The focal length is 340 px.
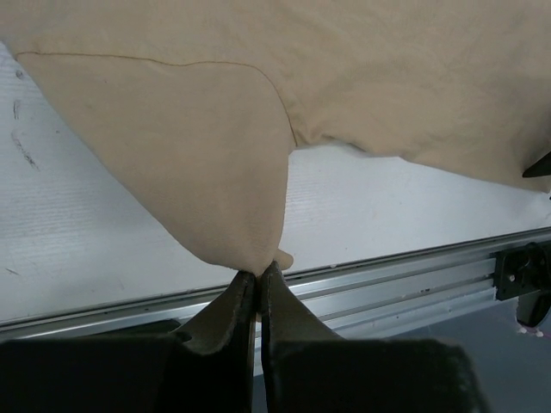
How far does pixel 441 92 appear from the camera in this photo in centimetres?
35.6

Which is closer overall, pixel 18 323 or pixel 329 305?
pixel 18 323

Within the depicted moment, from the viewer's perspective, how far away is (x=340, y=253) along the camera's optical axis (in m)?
0.345

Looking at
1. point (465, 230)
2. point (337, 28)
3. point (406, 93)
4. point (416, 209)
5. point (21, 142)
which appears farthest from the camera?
point (465, 230)

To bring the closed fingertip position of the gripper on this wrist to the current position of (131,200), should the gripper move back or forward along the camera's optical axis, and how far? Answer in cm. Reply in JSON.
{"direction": "forward", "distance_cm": 10.9}

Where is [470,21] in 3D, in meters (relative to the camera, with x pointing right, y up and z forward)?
(0.201, 0.199, 0.352)

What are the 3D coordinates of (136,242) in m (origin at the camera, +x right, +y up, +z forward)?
(-0.115, -0.026, 0.265)

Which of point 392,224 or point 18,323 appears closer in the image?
point 18,323

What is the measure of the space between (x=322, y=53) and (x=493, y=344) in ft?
1.527

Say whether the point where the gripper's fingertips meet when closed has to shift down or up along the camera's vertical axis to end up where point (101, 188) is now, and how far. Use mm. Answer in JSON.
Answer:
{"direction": "up", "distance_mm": 40}

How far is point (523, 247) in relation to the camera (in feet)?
1.491

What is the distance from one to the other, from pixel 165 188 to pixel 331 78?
17.2 centimetres

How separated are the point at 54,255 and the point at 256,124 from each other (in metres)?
0.181

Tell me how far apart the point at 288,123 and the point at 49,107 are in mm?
176

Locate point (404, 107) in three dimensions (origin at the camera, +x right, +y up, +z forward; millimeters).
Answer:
(126, 103, 340)

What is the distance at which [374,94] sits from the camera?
323 mm

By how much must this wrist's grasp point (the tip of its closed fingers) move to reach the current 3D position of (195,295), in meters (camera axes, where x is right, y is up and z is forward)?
(-0.067, -0.051, 0.146)

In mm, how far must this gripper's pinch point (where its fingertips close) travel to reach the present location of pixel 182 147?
143

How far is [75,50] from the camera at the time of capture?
0.220 m

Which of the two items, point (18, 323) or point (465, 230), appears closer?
point (18, 323)

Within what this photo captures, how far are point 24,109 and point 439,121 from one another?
0.372 m

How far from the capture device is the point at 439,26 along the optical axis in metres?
0.338

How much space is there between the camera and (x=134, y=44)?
0.763 feet

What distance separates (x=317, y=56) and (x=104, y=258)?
241 mm

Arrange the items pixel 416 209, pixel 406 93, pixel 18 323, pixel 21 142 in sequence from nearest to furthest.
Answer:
pixel 21 142, pixel 18 323, pixel 406 93, pixel 416 209

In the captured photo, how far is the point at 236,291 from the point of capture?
0.349 feet

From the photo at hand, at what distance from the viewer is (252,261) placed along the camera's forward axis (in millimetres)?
147
